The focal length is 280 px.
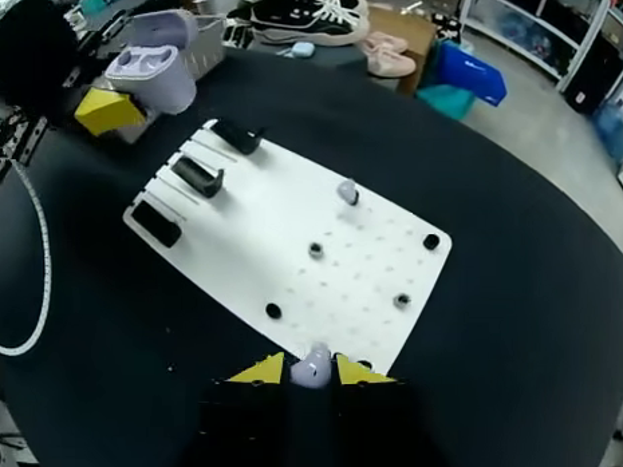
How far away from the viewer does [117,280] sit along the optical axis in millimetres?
235

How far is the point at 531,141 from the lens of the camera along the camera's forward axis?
1349 mm

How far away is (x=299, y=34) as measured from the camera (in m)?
0.569

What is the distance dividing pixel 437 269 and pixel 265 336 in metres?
0.155

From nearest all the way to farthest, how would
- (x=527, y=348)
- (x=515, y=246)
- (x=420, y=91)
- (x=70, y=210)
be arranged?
(x=527, y=348)
(x=515, y=246)
(x=70, y=210)
(x=420, y=91)

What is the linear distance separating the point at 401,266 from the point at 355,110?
20.1 centimetres

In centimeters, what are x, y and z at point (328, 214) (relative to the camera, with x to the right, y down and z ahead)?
(1.5, -1.7, 25.0)

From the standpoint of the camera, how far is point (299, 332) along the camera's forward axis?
0.684 feet

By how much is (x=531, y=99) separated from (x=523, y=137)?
635mm

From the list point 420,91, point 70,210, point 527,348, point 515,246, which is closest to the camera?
point 527,348

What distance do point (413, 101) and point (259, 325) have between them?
12.95 inches

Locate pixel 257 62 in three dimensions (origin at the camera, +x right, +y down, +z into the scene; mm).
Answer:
(-83, -270, 379)

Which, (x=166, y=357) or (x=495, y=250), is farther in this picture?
(x=495, y=250)

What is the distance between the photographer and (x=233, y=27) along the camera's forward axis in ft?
2.172

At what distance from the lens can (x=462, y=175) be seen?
276mm

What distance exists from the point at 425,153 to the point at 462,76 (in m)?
1.032

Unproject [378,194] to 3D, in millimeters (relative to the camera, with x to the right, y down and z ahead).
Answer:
(64, -38, 266)

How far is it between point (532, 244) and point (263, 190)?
29.2 cm

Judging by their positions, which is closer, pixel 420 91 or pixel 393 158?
pixel 393 158

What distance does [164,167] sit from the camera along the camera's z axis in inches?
11.19

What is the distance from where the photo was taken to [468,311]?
0.706 ft

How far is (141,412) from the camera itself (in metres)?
0.183
